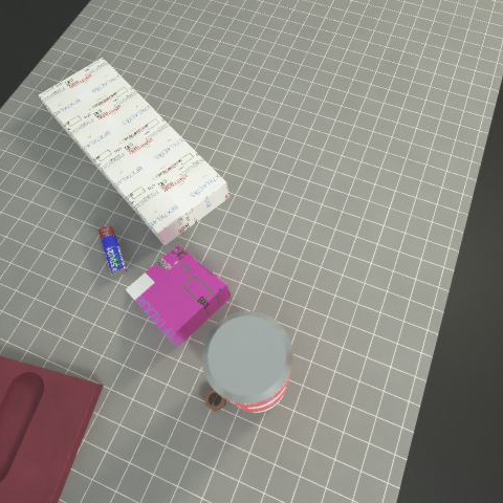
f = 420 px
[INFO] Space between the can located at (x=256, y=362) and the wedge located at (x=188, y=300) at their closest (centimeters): 4
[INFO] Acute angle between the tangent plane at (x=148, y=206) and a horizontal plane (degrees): 0
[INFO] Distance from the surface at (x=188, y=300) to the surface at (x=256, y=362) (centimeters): 14
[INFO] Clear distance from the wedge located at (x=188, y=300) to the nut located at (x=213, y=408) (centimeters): 5
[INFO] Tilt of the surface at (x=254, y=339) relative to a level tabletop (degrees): 0
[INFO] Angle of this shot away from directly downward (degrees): 23
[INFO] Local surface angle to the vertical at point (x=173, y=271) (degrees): 64
